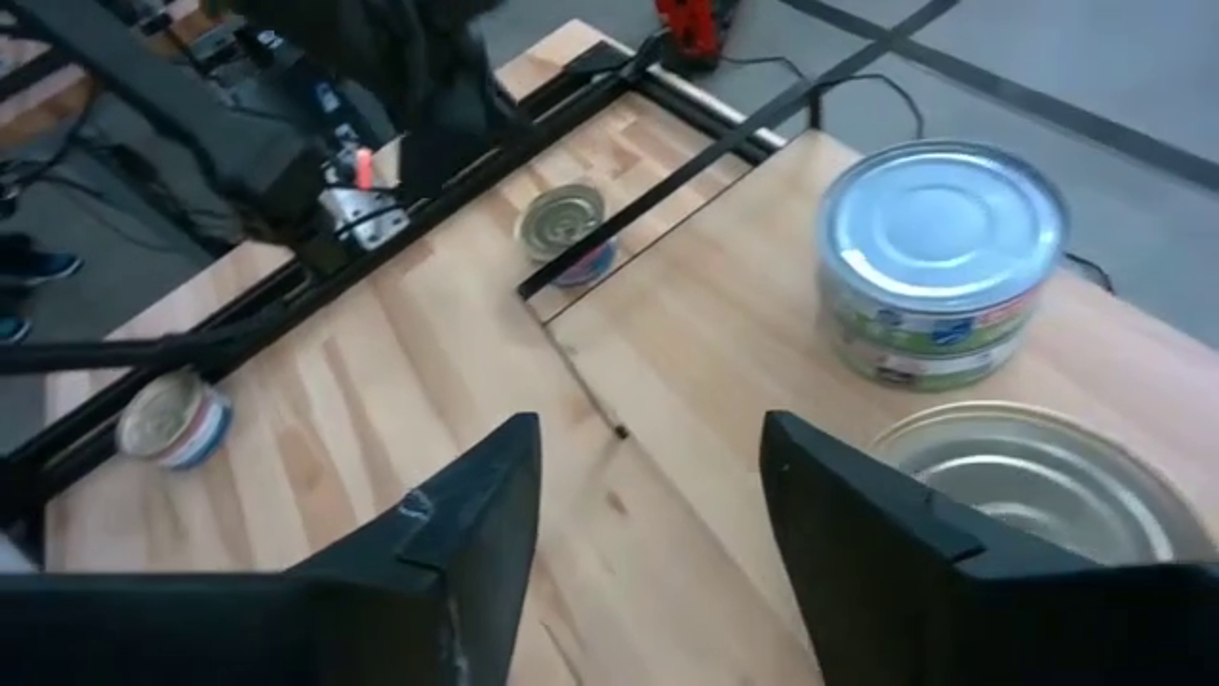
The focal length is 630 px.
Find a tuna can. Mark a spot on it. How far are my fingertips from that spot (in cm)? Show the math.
Where the fingertips would meet: at (666, 448), depth ≈ 10.9 cm
Tuna can: at (176, 420), depth ≈ 55.5 cm
Forward = object depth - fingertip depth = 55.5 - 10.9 = 44.6 cm
Right of the fingertips ≈ -39.7 cm
Down from the fingertips ≈ 5.2 cm
Distance = sqrt(forward^2 + right^2 + down^2) = sqrt(44.6^2 + (-39.7)^2 + 5.2^2) = 59.9 cm
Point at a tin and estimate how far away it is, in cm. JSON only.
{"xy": [941, 220], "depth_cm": 23.8}
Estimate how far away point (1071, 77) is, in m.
1.623
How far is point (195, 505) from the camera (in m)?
0.542
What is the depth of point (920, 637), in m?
0.064
